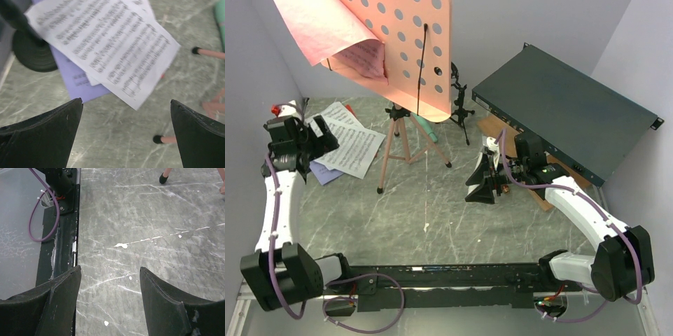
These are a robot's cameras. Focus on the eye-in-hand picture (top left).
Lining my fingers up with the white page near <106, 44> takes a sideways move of 5.4 centimeters to the left.
